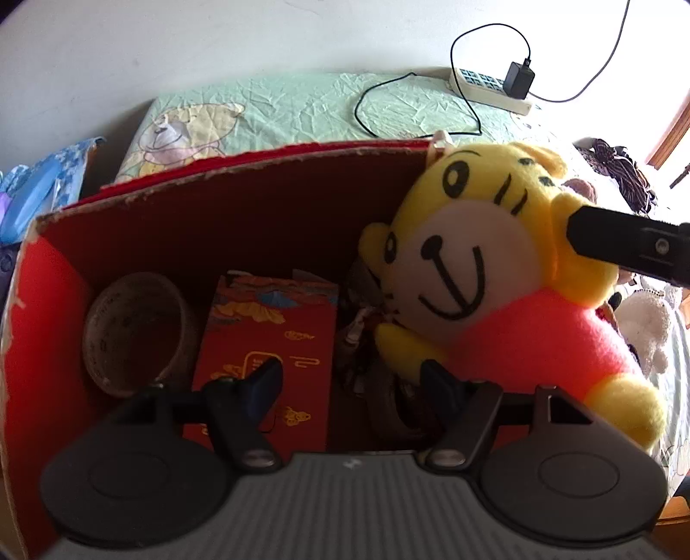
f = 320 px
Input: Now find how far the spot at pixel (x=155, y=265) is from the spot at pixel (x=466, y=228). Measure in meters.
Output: That's roughly 0.179 m.
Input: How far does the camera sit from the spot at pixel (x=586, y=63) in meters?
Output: The depth is 0.479 m.
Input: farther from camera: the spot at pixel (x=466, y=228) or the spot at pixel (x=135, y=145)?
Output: The spot at pixel (x=135, y=145) is further away.
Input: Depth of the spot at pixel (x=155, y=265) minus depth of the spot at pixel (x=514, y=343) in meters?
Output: The spot at pixel (x=155, y=265) sits 0.069 m further back.
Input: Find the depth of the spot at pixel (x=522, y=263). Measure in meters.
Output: Looks like 0.110 m.
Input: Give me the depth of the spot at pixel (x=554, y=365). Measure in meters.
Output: The camera is 0.096 m from the spot at pixel (x=554, y=365).
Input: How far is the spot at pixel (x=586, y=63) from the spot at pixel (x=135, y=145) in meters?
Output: About 0.940 m.
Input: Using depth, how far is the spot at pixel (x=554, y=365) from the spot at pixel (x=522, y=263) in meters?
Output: Close to 0.040 m.
